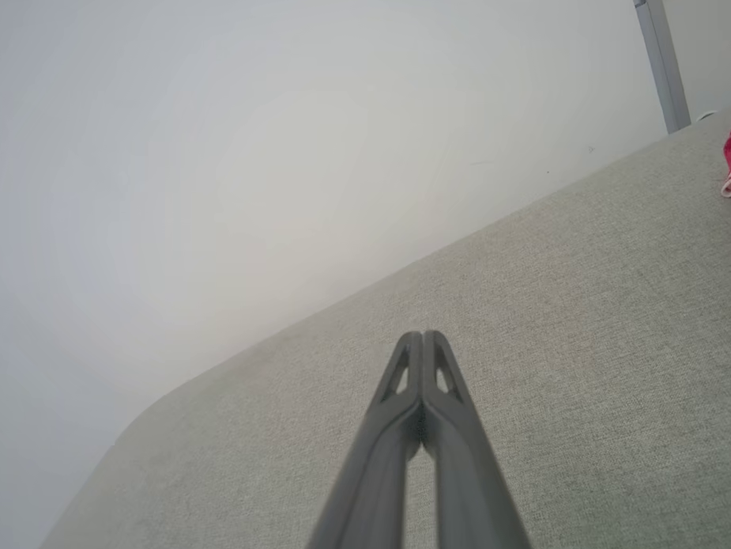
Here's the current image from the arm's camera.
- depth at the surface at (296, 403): 14 inches
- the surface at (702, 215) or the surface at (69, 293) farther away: the surface at (69, 293)
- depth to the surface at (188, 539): 13 inches
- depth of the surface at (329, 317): 18 inches
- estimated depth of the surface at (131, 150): 23 inches
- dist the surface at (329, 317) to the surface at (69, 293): 20 inches
